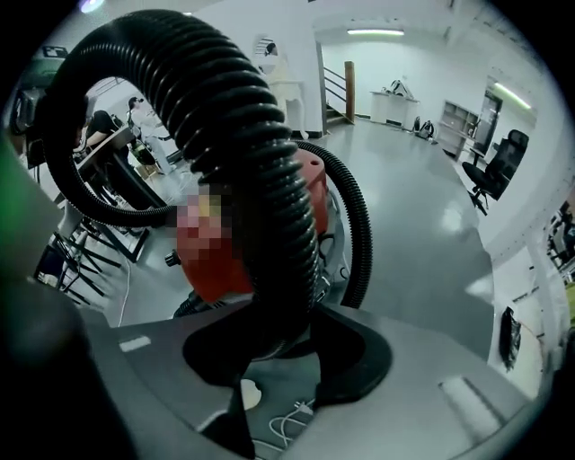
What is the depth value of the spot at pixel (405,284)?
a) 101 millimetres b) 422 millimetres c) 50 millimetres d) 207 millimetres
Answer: b) 422 millimetres
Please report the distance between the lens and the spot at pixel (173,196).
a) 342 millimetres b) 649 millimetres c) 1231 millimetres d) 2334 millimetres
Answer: c) 1231 millimetres
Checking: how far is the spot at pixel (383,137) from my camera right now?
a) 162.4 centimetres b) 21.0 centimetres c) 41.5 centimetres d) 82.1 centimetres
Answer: a) 162.4 centimetres
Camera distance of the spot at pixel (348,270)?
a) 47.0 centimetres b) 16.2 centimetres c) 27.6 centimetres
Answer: a) 47.0 centimetres
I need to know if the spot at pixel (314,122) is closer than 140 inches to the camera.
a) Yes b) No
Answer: a) Yes
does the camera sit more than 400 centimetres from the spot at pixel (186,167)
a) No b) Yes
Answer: a) No
